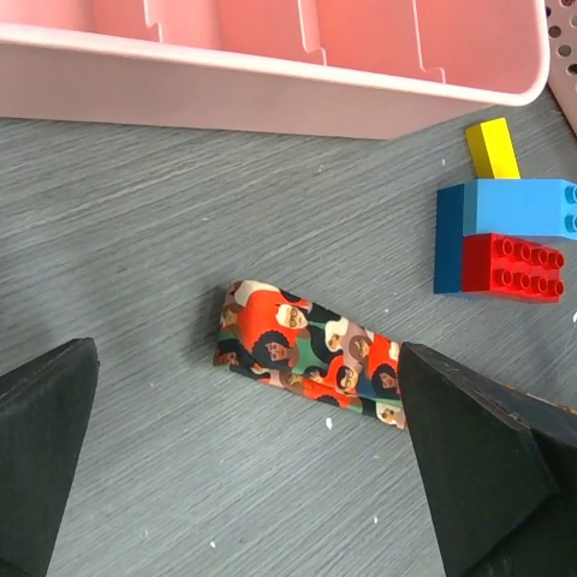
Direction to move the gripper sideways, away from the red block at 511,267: left.
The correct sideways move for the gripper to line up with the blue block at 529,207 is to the right.
